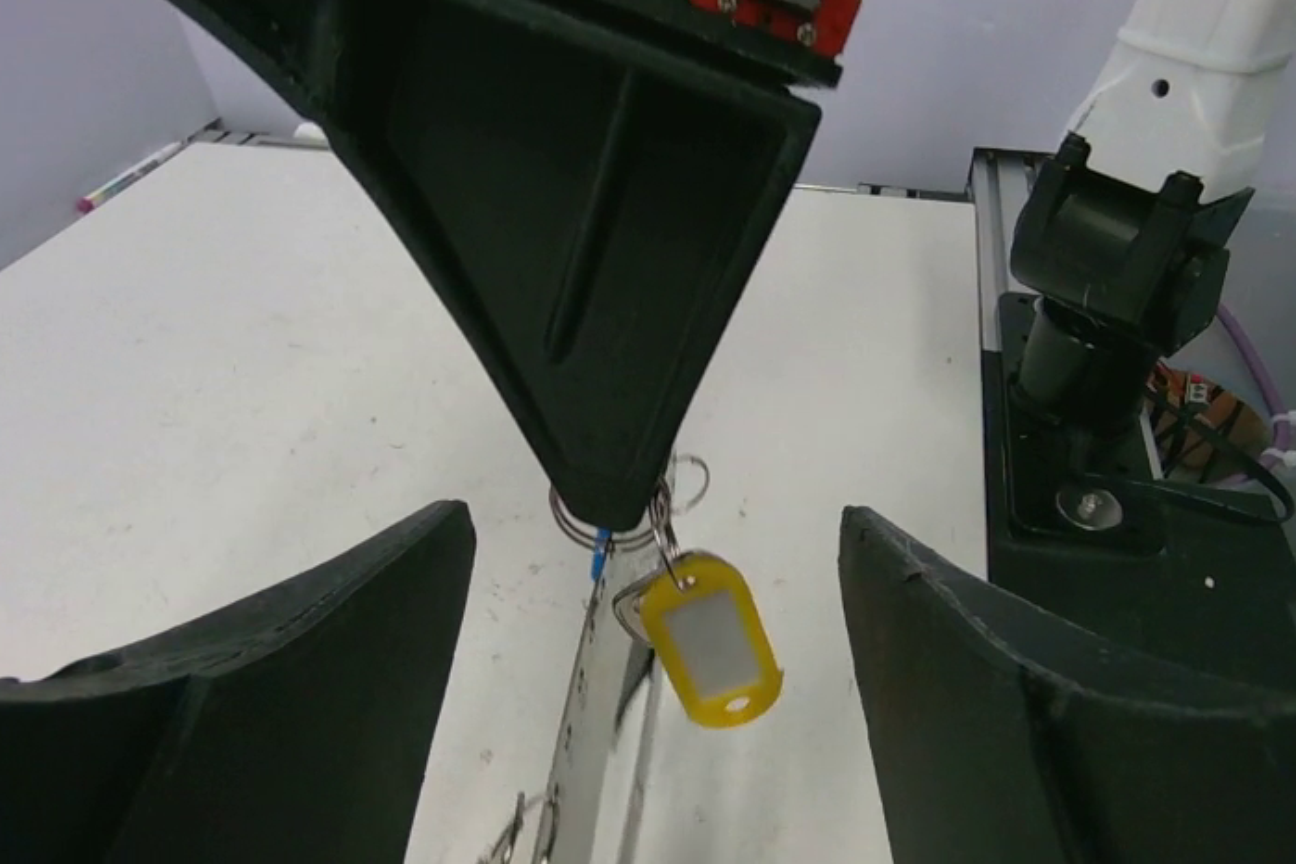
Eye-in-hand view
width of the yellow key: 20 millimeters
viewer distance to the yellow key: 147 millimeters
point-to-point distance the yellow key at [698, 605]–the marker at [167, 151]: 830 millimeters
the marker at [167, 151] depth estimate: 750 millimeters
